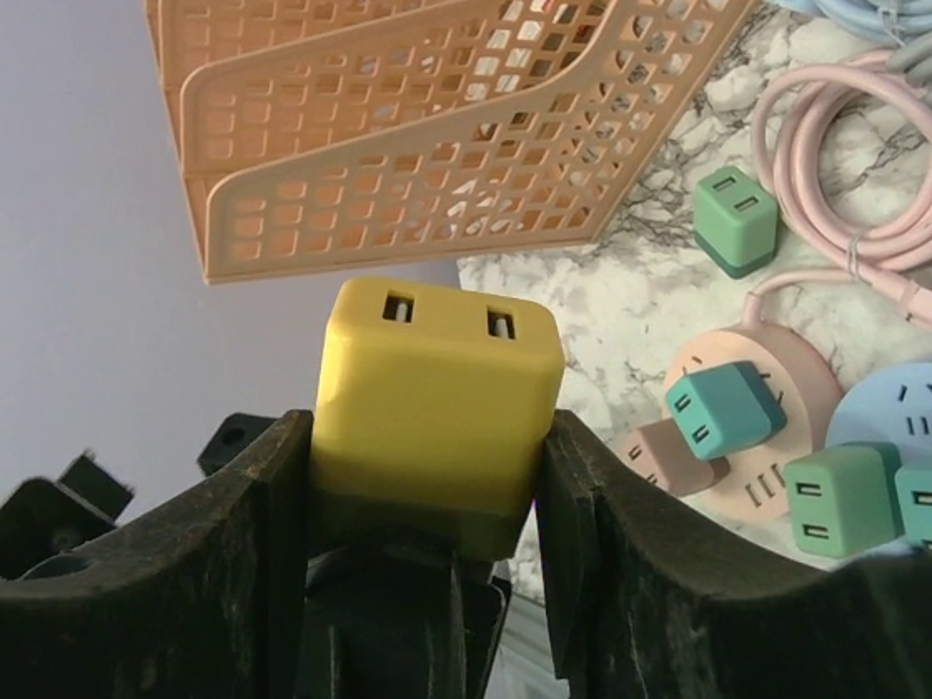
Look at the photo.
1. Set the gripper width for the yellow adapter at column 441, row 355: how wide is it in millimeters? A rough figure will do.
~38 mm
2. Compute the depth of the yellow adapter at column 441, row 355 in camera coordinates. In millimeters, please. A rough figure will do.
~115 mm
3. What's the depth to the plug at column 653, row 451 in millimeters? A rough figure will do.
~389 mm
